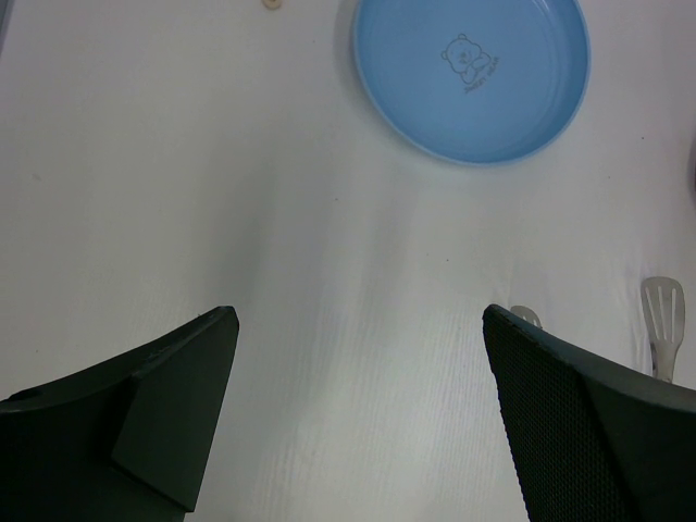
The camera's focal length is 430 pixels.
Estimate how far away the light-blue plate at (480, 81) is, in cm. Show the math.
Physical size ≈ 19.1 cm
Opposite edges: (363, 82), (586, 82)
Apparent size = 586 − 363 = 223 px
Distance from the camera = focal length × physical size ÷ apparent size = 430 × 19.1 ÷ 223 = 36.8 cm
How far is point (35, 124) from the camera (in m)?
0.314
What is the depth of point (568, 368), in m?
0.088
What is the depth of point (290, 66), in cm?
34.1
